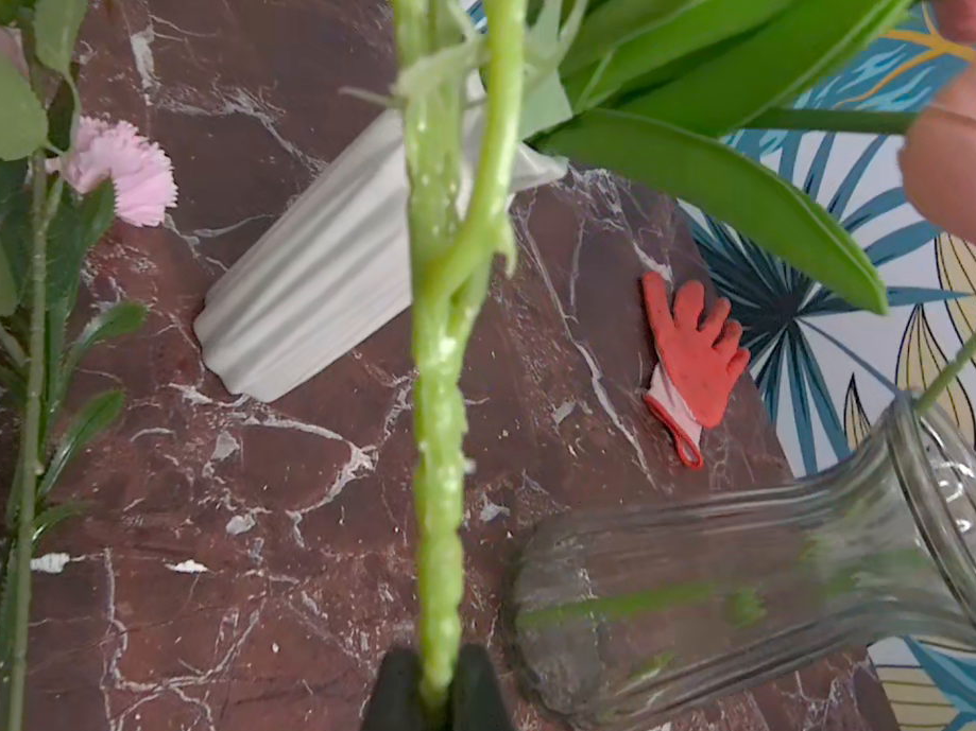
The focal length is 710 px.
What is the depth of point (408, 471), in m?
0.38
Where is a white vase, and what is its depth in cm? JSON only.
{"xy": [320, 282], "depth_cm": 27.1}
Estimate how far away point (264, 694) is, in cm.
27.9
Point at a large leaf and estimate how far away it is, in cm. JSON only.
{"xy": [660, 154], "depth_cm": 19.4}
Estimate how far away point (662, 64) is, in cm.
18.7
